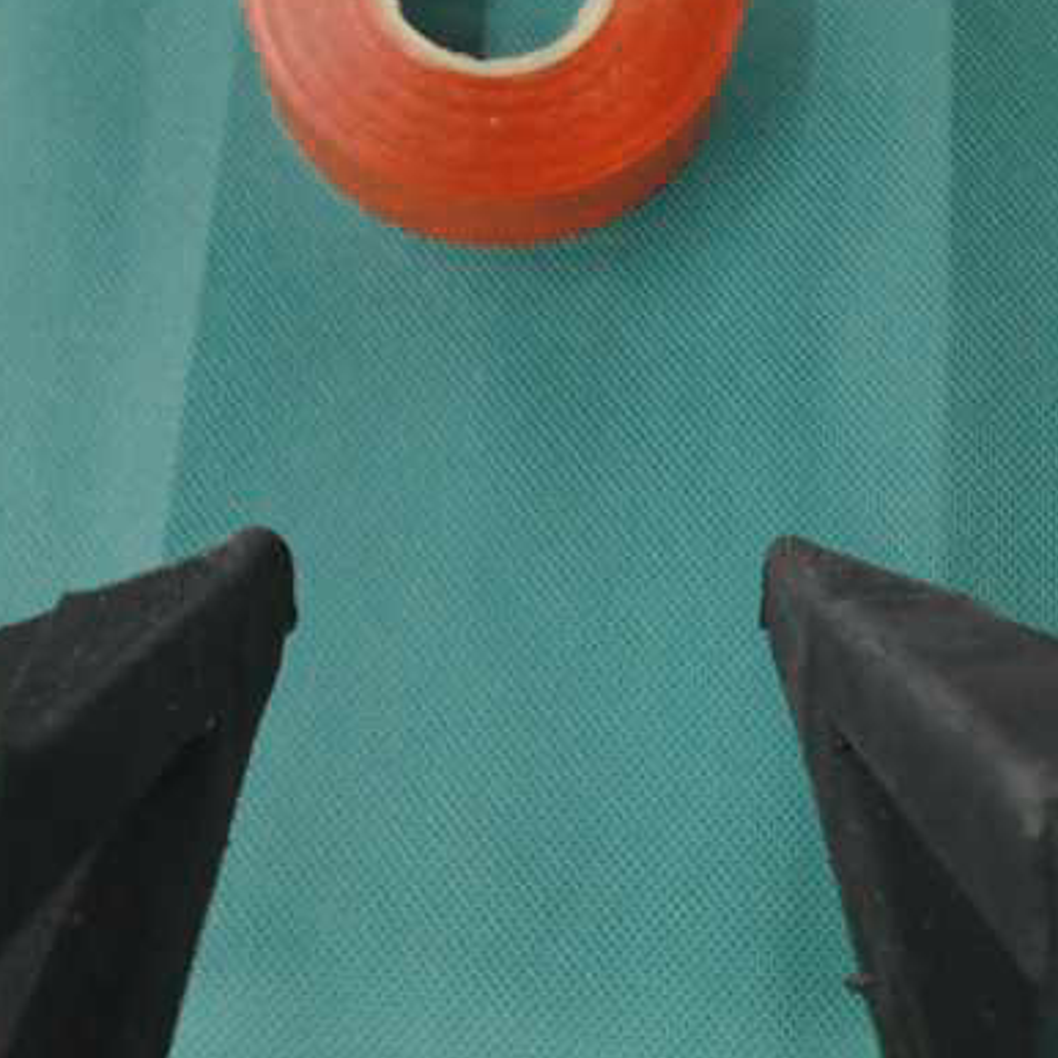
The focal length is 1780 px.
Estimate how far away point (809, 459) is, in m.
0.26
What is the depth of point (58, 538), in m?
0.26
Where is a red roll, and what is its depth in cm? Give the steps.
Pixel: (513, 149)
Opposite edges: (253, 38), (735, 38)
Span in pixels = 735 - 253 = 482 px
Actual span ≈ 6.9 cm
Depth = focal length × actual span / span in pixels = 1780 × 6.9 / 482 = 25.5 cm
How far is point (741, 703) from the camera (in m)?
0.26
